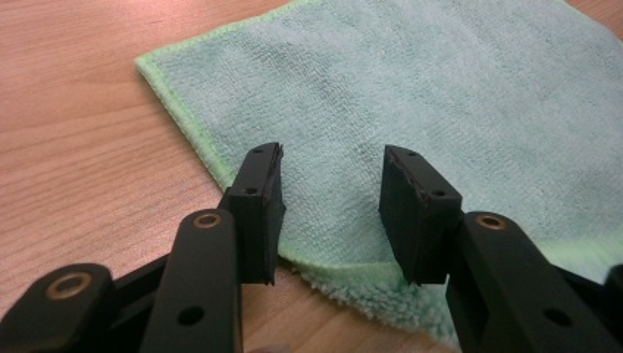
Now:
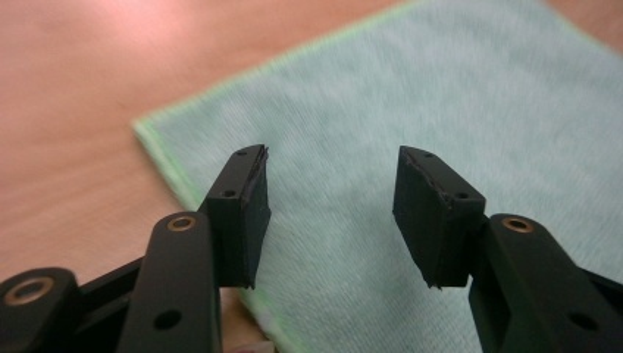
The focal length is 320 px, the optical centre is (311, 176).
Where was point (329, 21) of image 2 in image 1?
out of view
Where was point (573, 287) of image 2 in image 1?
on the gripper
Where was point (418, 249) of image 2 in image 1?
on the gripper
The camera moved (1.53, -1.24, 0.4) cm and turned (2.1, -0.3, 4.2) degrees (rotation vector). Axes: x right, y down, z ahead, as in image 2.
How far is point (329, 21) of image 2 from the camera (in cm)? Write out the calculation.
Match in image 1: out of view, so can't triangulate
Depth ~ 17.0 cm
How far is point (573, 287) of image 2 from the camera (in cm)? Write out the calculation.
Match in image 1: it moves with the camera, so can't triangulate
Depth ~ 5.4 cm
